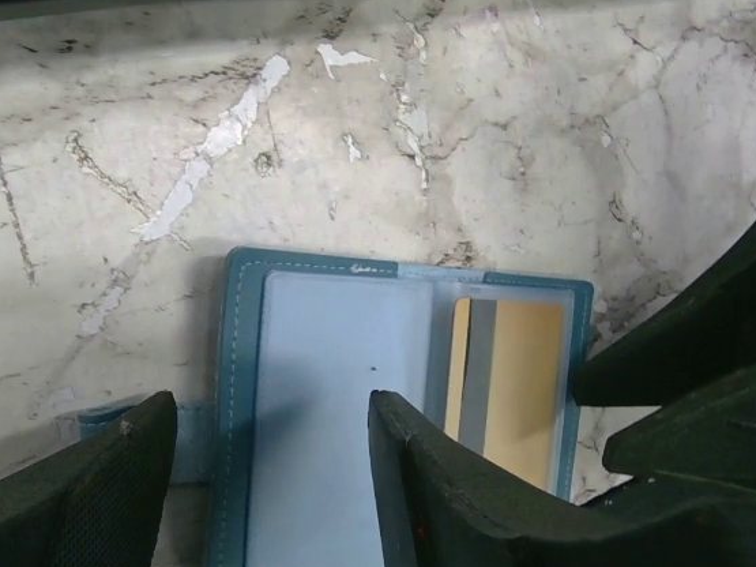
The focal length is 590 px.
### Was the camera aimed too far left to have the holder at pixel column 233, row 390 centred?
No

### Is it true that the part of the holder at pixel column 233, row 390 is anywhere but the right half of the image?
Yes

